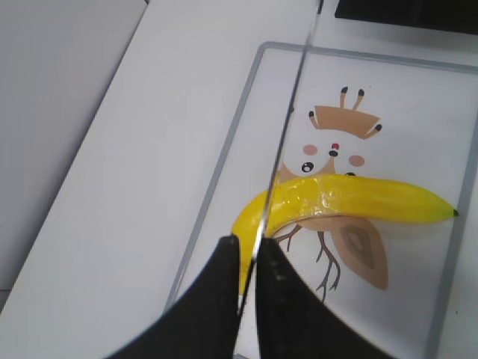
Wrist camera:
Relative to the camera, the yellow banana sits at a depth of 12.1 inches.
